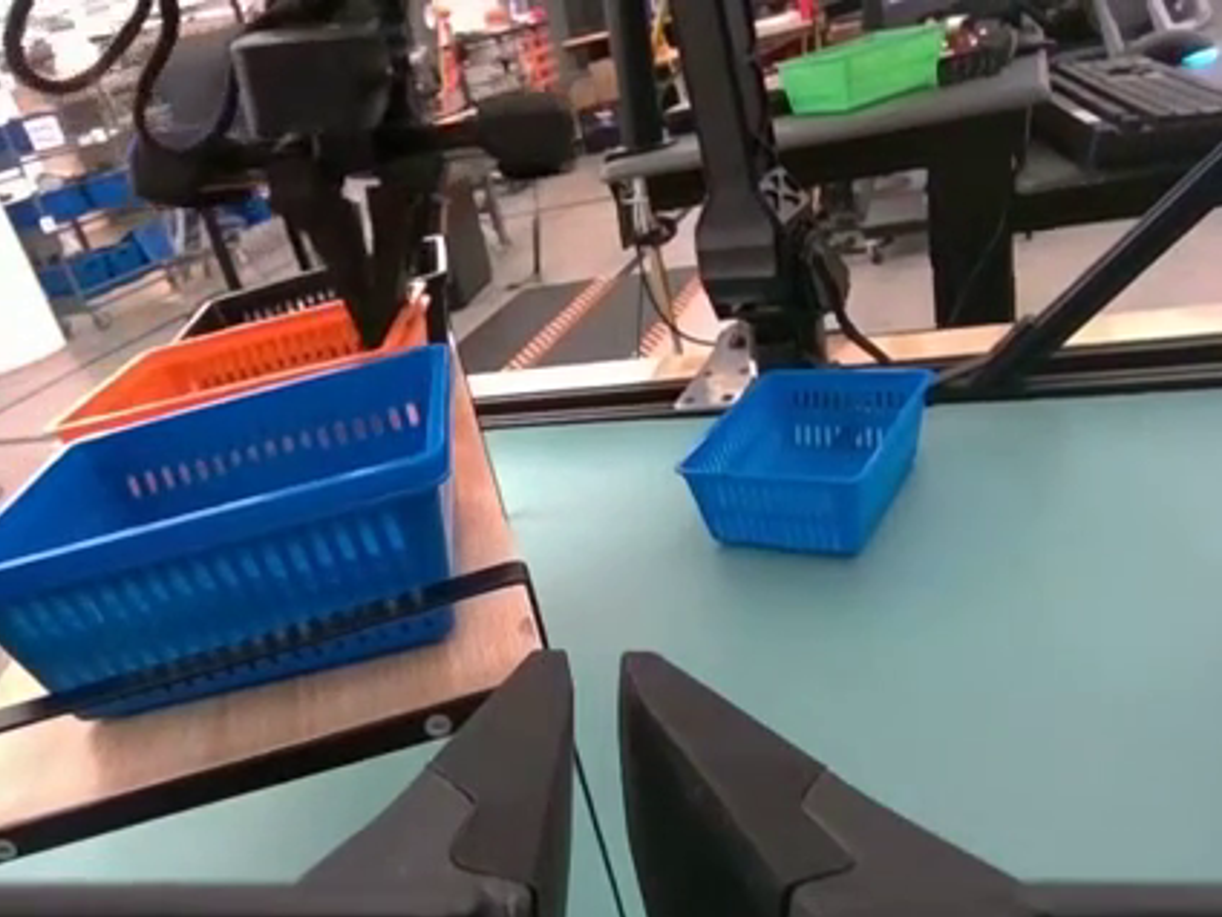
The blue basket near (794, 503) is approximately 13 cm in width.
